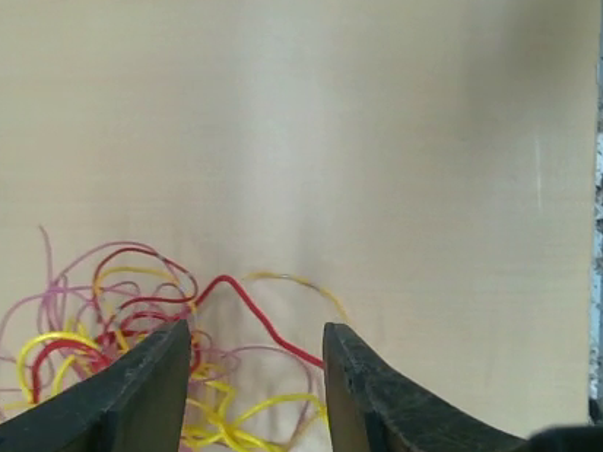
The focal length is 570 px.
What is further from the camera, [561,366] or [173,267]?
[173,267]

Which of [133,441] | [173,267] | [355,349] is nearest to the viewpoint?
[133,441]

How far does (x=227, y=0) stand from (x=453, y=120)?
0.397 ft

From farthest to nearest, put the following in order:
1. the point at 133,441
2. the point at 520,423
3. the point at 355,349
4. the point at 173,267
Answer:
the point at 173,267
the point at 520,423
the point at 355,349
the point at 133,441

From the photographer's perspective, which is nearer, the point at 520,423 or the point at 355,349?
the point at 355,349

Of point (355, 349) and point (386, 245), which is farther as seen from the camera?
point (386, 245)

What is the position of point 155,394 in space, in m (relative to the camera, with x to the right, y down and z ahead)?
(-0.027, 0.031, 0.101)

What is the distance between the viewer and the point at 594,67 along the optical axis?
25.5 cm

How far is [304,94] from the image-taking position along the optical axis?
0.271 meters

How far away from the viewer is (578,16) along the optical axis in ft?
0.845

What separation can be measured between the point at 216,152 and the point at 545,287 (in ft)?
0.525

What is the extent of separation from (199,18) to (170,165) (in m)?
0.072

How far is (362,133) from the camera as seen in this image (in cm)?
26.5

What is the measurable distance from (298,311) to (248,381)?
40 millimetres

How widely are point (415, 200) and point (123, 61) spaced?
157 mm

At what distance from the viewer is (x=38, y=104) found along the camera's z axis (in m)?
0.288

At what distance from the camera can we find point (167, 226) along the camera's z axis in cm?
27.4

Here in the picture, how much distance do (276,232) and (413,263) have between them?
0.210 feet

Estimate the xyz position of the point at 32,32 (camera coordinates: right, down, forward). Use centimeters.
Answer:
(-13.7, -9.8, 29.1)

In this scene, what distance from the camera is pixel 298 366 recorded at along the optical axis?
0.260 m

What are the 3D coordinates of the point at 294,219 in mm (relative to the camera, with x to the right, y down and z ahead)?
(-4, -3, 266)

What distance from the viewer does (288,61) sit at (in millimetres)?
273

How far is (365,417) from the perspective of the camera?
0.082 m
